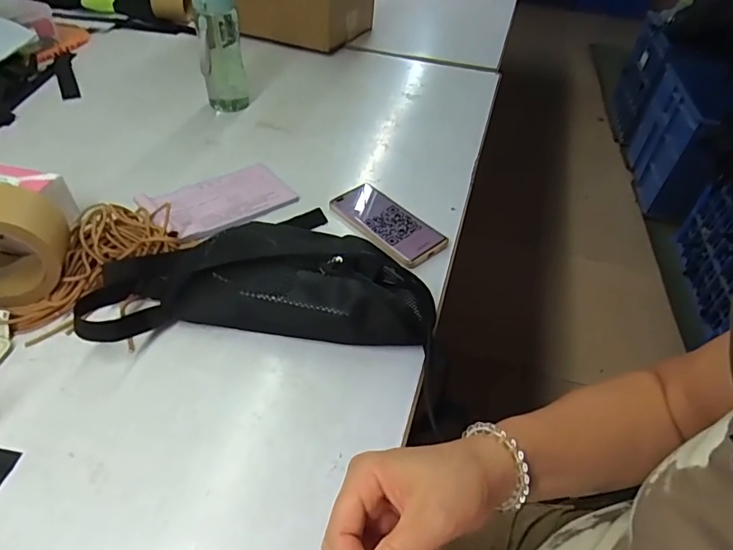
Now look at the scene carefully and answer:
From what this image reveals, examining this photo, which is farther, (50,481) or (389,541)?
(50,481)

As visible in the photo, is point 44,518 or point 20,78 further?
point 20,78

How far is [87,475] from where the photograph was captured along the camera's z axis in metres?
0.389

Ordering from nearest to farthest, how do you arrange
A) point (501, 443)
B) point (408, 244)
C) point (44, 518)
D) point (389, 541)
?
point (389, 541) < point (501, 443) < point (44, 518) < point (408, 244)

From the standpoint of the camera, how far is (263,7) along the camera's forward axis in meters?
1.053

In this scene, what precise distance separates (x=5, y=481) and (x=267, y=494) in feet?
0.704

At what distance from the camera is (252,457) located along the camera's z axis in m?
0.409

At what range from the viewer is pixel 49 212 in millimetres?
505

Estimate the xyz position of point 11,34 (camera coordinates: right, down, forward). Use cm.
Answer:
(-65.0, -44.1, 85.3)

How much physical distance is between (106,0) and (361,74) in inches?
25.35

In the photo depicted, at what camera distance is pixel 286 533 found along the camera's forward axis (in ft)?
1.207

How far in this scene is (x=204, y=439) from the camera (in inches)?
16.43

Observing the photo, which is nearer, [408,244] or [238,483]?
[238,483]

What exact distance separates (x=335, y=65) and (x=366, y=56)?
0.077 metres

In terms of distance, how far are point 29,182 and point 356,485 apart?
21.13 inches

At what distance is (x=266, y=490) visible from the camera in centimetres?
38.9

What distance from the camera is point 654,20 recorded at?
89.00 inches

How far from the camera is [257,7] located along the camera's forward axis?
105.8 centimetres

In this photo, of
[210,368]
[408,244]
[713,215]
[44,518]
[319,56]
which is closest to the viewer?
[44,518]

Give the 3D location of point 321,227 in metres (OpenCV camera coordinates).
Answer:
(-0.062, -0.066, 0.644)

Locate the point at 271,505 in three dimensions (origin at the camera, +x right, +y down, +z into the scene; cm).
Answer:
(-7.7, 18.9, 38.1)

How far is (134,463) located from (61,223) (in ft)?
0.942

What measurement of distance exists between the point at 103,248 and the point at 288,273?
9.19 inches
